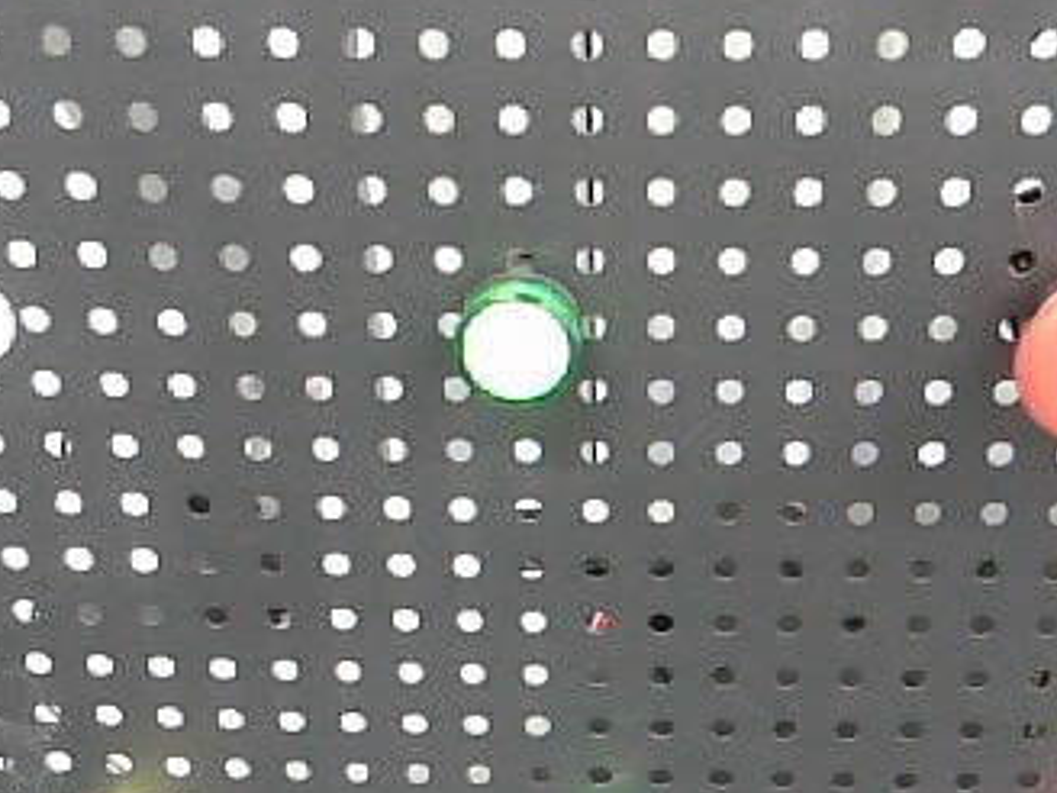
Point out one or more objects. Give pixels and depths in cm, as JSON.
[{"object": "green illuminated push button", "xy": [520, 340], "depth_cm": 34.5}, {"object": "black perforated pegboard panel", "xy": [446, 472], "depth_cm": 37.5}]
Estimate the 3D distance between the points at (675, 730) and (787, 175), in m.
0.147
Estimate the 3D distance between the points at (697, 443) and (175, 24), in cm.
14.5
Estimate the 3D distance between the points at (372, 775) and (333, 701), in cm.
2.5
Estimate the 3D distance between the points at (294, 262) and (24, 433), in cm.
8.2
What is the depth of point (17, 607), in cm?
39.8
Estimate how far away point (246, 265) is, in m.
0.352
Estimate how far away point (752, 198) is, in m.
0.344
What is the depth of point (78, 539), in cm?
38.9
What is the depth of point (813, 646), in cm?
39.3
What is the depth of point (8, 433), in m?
0.375
